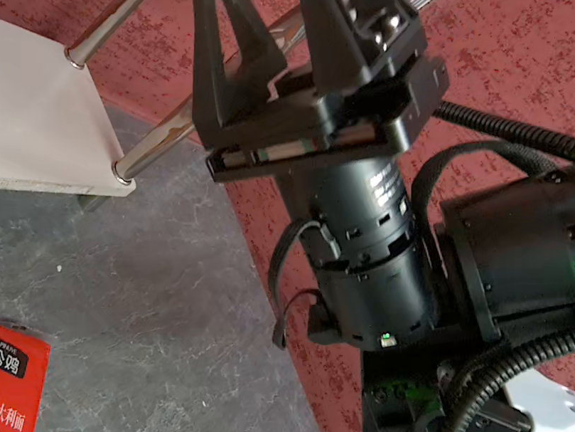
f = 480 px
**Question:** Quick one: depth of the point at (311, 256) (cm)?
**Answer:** 23.6 centimeters

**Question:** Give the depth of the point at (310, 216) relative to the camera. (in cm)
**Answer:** 22.5 centimeters

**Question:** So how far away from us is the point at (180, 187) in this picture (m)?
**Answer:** 0.777 meters

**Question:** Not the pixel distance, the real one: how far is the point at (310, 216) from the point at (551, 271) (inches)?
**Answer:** 3.7 inches

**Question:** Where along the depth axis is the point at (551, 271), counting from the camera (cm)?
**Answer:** 22.2 centimeters

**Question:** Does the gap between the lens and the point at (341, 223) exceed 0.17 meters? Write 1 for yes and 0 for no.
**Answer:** 1

